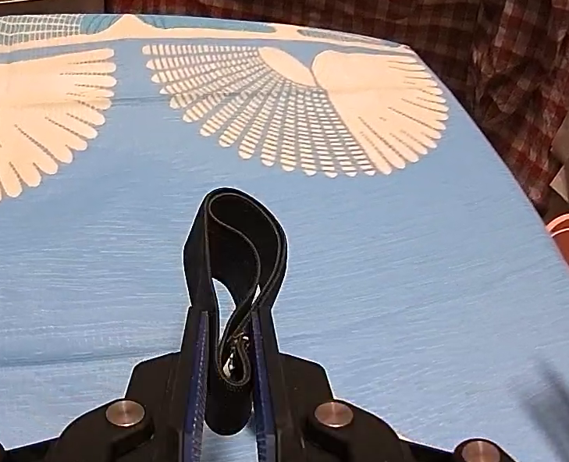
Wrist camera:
Question: What's the distance to pixel (89,212) from the camera position?
Answer: Around 0.263 m.

Question: what's the real distance pixel (237,244) to pixel (89,212)
Answer: Around 0.154 m.

Question: I want to know how far pixel (237,244) is from the camera.
Answer: Around 0.146 m.

Question: how far away is pixel (380,178) from the camera in this shot
Answer: Around 0.332 m.

